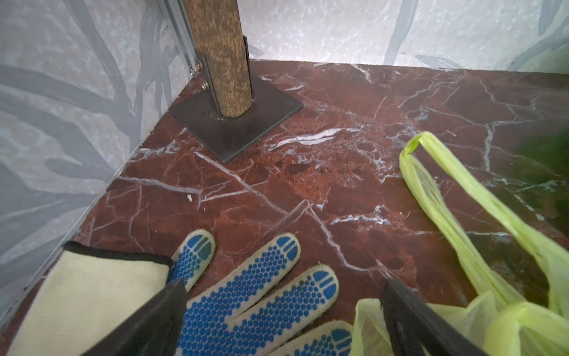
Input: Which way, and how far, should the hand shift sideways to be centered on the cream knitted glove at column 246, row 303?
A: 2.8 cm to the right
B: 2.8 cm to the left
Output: B
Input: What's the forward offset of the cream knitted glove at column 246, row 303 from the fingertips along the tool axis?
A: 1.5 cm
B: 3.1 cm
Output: B
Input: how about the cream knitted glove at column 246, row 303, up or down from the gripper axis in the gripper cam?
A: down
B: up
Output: A
